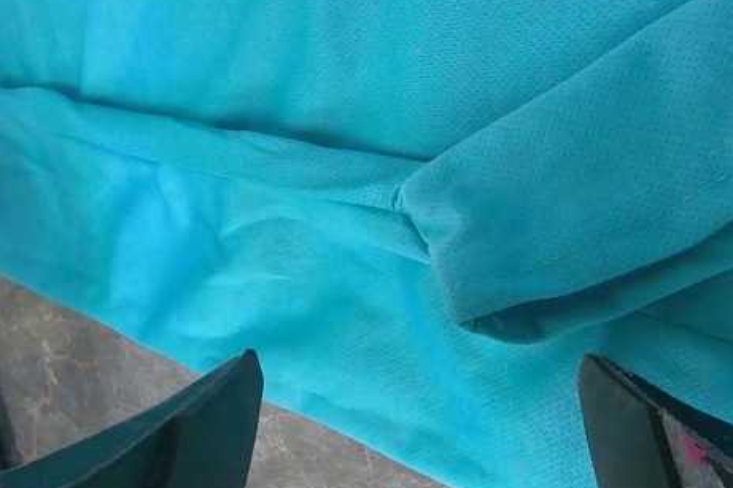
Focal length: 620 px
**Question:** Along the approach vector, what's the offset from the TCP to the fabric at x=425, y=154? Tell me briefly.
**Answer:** The approach-axis offset between the TCP and the fabric at x=425, y=154 is 0.072 meters.

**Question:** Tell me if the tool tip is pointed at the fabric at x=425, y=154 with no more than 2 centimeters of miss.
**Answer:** Yes

